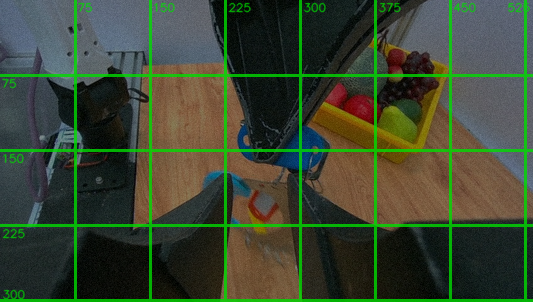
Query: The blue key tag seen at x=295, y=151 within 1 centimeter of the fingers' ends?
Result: no
